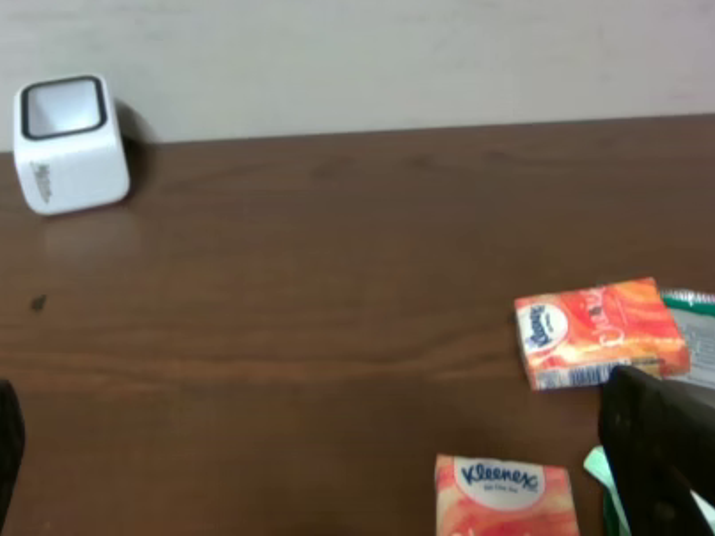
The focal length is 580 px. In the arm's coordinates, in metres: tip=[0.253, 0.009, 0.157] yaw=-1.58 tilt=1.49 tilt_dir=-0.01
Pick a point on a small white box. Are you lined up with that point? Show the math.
Small white box: at (70, 160)
Going straight down, the gripper lands: below the image
Error right in the image ≈ -0.203 m
Error up in the image ≈ 0.377 m
Image right, in the arm's axes = (cos(yaw), sin(yaw)) = (cos(-1.58), sin(-1.58)) = (-0.009, -1.000)
Image up, in the arm's axes = (-sin(yaw), cos(yaw)) = (1.000, -0.009)
Move = error right × image right + error up × image up = -0.203 × (-0.009, -1.000) + 0.377 × (1.000, -0.009) = (0.379, 0.200) m
New position = tip + move = (0.253, 0.009) + (0.379, 0.200) = (0.632, 0.209) m
Length of the move = √(0.379² + 0.200²) = 0.429 m
Lined up (within 0.02 m)? 0.429 ≥ 0.02, so no
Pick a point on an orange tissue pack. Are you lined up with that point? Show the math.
Orange tissue pack: at (598, 329)
Going straight down, the gripper lands: below the image
Error right in the image ≈ 0.142 m
Error up in the image ≈ 0.160 m
Image right, in the arm's axes = (cos(yaw), sin(yaw)) = (cos(-1.58), sin(-1.58)) = (-0.009, -1.000)
Image up, in the arm's axes = (-sin(yaw), cos(yaw)) = (1.000, -0.009)
Move = error right × image right + error up × image up = 0.142 × (-0.009, -1.000) + 0.160 × (1.000, -0.009) = (0.159, -0.143) m
New position = tip + move = (0.253, 0.009) + (0.159, -0.143) = (0.412, -0.134) m
Length of the move = √(0.159² + (-0.143)²) = 0.214 m
Lined up (within 0.02 m)? 0.214 ≥ 0.02, so no
